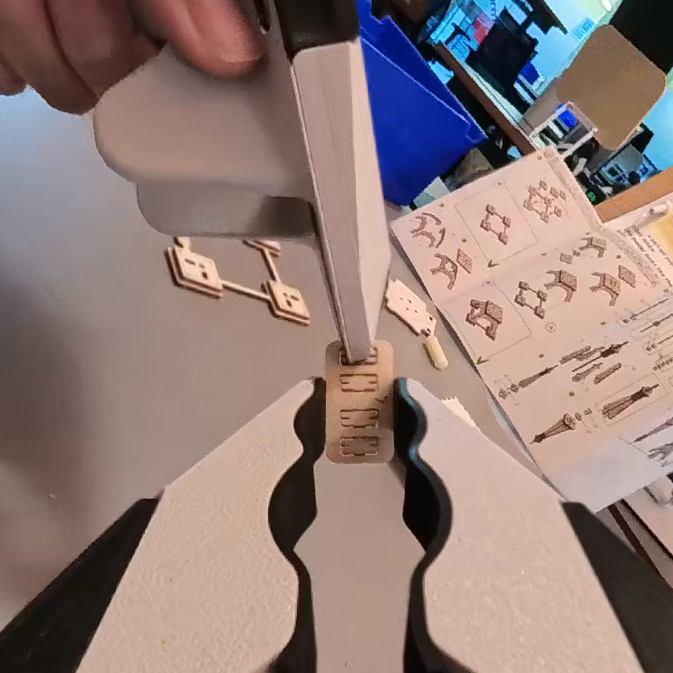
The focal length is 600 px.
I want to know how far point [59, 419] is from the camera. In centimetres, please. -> 20.0 centimetres.
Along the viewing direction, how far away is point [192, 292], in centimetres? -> 30.2 centimetres.
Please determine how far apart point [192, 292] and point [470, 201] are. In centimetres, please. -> 32.7 centimetres.
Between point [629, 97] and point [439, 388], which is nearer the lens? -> Point [439, 388].
